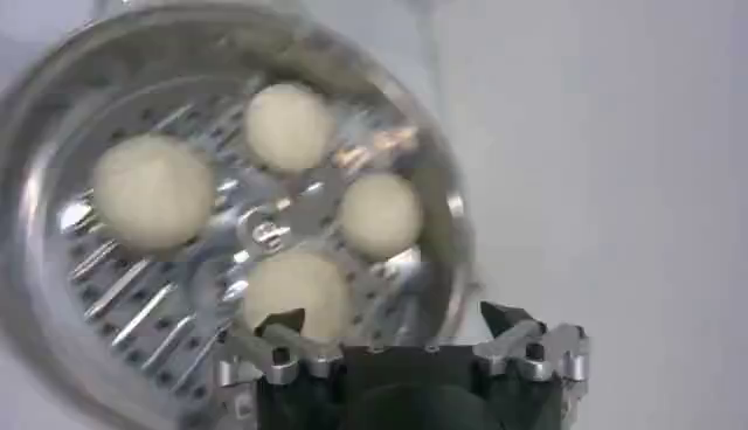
the baozi aperture needed: 7.2 cm.
measured depth of the steamer: 25.5 cm.
viewer distance to the baozi: 32.7 cm.
